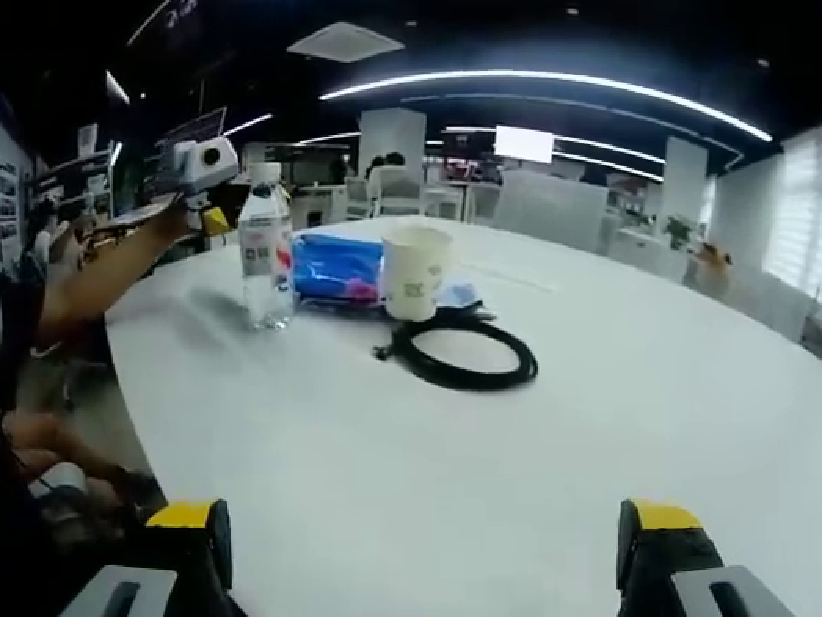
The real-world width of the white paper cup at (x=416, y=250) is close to 58 mm.
